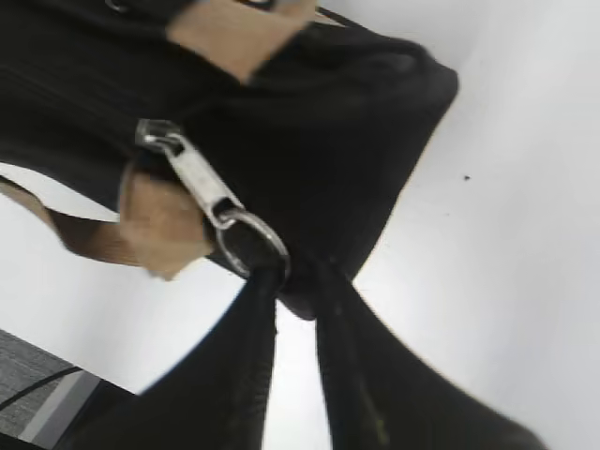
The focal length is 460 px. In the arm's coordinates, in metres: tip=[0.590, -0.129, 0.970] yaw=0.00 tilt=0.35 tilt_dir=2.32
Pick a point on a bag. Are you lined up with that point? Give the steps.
Bag: at (315, 141)
Spot straight below the gripper: (360, 202)
Offset right in the image ~ -0.024 m
Offset up in the image ~ 0.039 m
Image right, in the arm's axes = (cos(yaw), sin(yaw)) = (cos(0.00), sin(0.00)) = (1.000, 0.000)
Image up, in the arm's axes = (-sin(yaw), cos(yaw)) = (0.000, 1.000)
Move = offset right * image right + offset up * image up = -0.024 * (1.000, 0.000) + 0.039 * (0.000, 1.000) = (-0.024, 0.039) m
Goal = tip + move = (0.590, -0.129) + (-0.024, 0.039) = (0.566, -0.090) m
Distance to move = sqrt((-0.024)**2 + 0.039**2) = 0.046 m
Lined up (within 0.02 m)? 0.046 >= 0.02, so no
